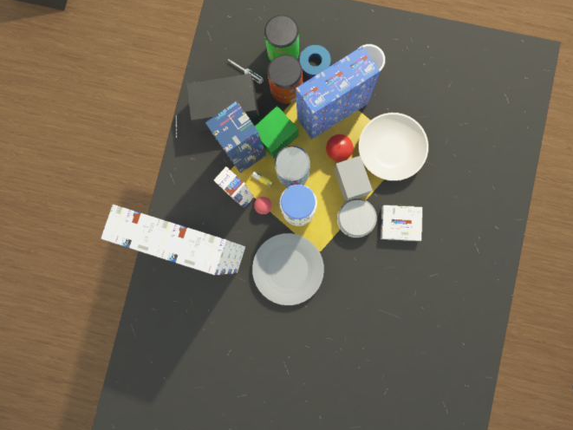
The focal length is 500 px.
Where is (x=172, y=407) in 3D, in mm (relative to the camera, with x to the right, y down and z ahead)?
(-252, 425, 1108)

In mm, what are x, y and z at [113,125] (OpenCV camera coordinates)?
(-743, -385, 2149)

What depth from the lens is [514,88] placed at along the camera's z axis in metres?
1.16

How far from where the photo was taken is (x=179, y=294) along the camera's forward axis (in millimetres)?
1133

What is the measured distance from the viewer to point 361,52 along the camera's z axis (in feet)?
3.18

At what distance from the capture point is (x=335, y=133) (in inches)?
45.48

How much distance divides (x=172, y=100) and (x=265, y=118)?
3.861 feet

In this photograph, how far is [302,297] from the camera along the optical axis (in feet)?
3.63

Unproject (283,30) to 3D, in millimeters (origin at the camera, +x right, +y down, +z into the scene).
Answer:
(-6, -394, 1073)

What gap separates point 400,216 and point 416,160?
0.13 metres

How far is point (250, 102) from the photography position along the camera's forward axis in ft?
3.54

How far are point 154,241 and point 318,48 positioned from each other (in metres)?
0.60

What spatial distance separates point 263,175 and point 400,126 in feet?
1.08

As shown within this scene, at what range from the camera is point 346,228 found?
1.10 m

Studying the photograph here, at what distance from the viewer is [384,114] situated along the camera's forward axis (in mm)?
1122

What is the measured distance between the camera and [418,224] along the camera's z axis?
3.621ft

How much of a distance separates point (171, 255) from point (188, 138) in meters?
0.40
